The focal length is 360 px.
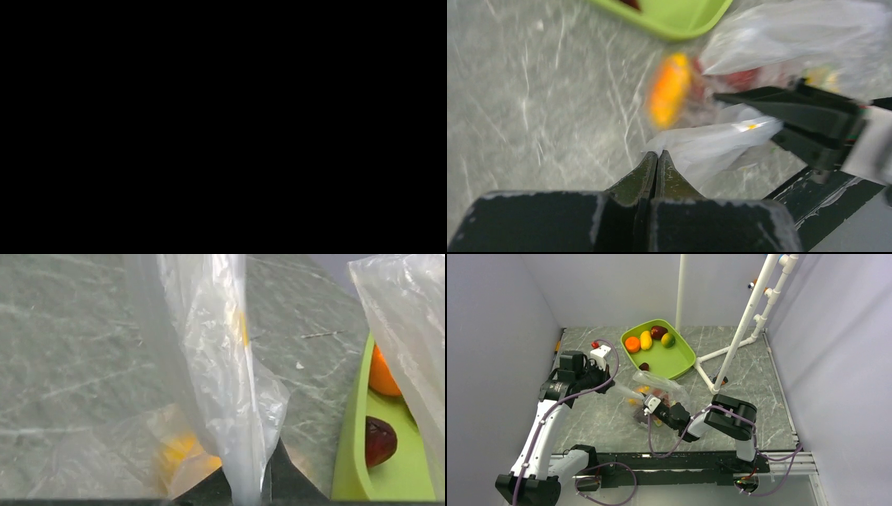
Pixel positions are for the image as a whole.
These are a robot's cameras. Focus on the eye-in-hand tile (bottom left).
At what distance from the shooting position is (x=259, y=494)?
0.08 m

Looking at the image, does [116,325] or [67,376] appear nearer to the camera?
[67,376]

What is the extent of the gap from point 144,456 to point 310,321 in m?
0.34

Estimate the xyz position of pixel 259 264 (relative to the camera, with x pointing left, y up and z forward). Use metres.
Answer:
(-0.064, 0.191, 0.598)

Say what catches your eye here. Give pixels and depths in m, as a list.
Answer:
- plastic bag [194, 323]: 0.098 m

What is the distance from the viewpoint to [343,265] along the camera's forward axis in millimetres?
654

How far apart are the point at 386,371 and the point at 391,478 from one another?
0.13m

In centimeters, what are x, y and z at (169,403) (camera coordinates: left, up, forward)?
(4.5, -2.1, 32.1)

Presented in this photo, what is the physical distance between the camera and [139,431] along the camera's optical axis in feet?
0.95

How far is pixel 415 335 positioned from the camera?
0.13 meters

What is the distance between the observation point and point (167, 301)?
0.10 m

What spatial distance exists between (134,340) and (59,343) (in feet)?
0.21

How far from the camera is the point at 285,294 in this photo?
1.806 feet

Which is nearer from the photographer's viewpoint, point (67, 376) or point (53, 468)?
point (53, 468)

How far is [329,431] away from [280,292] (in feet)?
0.88

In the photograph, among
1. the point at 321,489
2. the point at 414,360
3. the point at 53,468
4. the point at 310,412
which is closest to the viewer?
the point at 414,360

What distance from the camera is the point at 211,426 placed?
0.09 meters

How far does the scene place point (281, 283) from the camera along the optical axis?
1.887ft
